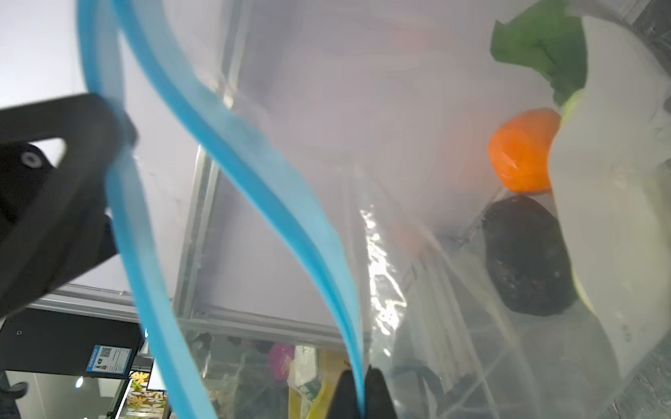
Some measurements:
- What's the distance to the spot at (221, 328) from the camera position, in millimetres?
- 673 mm.
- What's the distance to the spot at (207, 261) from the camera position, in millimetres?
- 593 mm.
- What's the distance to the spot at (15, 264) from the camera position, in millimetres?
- 121 mm.
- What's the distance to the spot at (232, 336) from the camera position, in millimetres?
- 693 mm.
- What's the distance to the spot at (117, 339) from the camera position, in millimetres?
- 709 mm.
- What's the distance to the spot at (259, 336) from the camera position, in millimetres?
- 706 mm.
